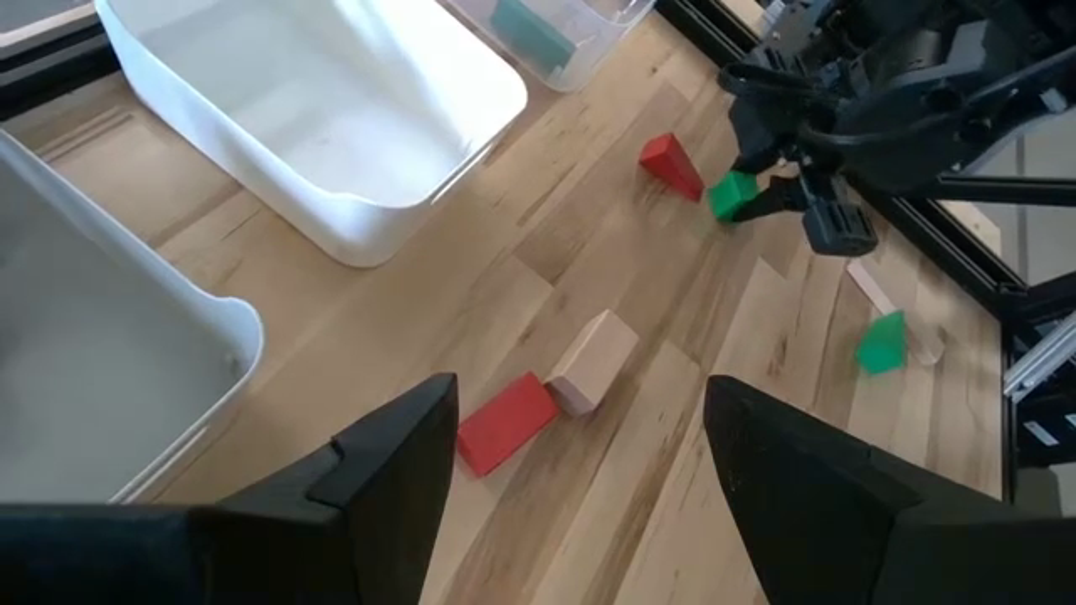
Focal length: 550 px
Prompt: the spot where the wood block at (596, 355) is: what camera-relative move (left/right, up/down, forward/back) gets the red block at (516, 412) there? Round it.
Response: 5 cm to the right; 3 cm up; 2 cm forward.

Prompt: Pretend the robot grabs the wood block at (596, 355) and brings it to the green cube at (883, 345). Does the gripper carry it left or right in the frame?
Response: Right.

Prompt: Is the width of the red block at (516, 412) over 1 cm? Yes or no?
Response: Yes.

